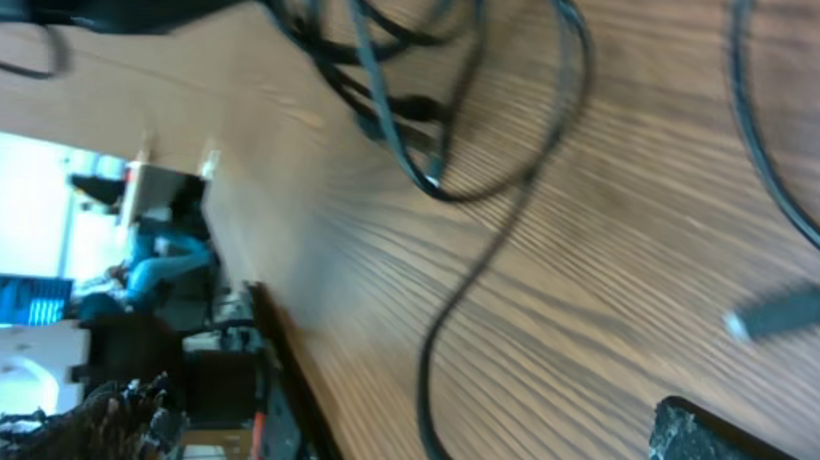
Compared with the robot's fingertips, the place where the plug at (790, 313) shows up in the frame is higher.
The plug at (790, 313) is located 0.14 meters from the end effector's fingertips.
